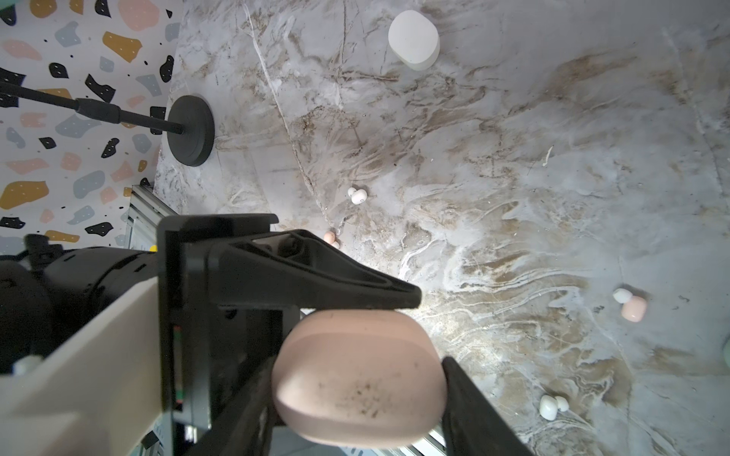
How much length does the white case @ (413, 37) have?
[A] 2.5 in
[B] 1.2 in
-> A
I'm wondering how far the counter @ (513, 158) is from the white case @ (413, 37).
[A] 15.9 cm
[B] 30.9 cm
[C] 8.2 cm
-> A
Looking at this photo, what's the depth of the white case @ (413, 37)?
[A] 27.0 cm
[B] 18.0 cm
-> A
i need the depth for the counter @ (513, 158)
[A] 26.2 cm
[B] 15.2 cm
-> A
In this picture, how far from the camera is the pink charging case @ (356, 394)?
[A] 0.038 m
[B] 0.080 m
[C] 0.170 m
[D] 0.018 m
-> B
